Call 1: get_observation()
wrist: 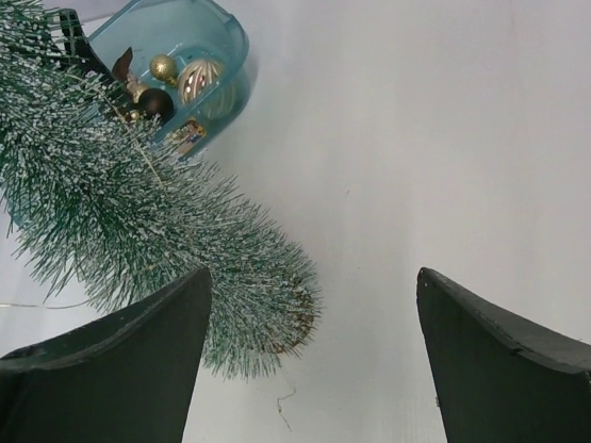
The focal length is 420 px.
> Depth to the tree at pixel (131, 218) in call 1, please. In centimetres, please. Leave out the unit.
22.7
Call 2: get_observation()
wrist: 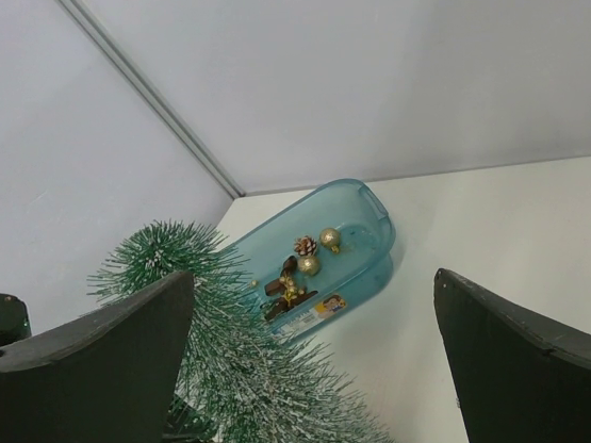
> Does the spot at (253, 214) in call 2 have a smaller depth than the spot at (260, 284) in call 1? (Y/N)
N
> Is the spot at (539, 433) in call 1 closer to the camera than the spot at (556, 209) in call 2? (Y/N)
Y
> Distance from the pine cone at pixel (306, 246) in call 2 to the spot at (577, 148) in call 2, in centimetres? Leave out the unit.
46.2
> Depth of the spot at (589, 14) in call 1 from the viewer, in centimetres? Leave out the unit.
44.6
